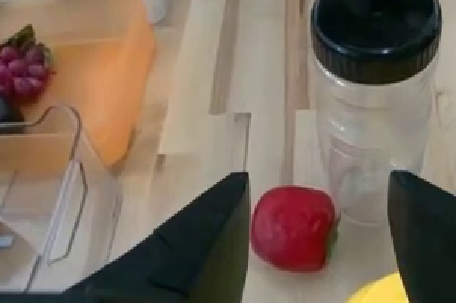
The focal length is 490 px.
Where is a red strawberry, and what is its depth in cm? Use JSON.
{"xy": [295, 213], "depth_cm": 35.0}
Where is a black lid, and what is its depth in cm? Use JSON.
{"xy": [375, 47], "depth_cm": 23.1}
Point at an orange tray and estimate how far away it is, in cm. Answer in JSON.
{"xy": [94, 29], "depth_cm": 56.1}
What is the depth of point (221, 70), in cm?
52.0
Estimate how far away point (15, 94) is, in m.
0.514
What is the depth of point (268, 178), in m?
0.434
